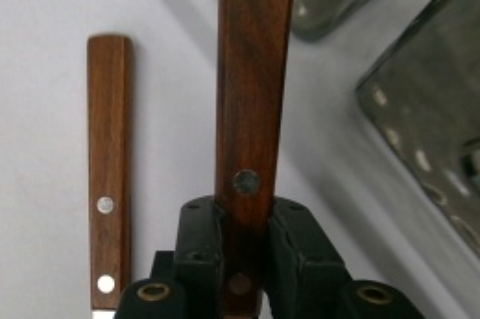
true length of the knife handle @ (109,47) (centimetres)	9.6
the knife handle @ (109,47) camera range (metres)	0.142
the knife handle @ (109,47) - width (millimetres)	13
